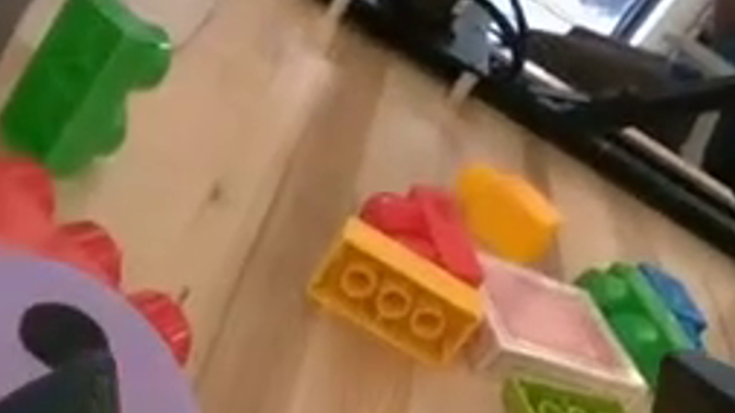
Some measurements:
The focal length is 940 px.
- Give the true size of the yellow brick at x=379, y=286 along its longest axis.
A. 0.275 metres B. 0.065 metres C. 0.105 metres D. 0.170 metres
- B
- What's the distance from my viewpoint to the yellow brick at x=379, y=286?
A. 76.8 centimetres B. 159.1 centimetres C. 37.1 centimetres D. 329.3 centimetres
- C
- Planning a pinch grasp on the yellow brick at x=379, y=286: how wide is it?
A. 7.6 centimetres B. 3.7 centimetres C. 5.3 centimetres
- B
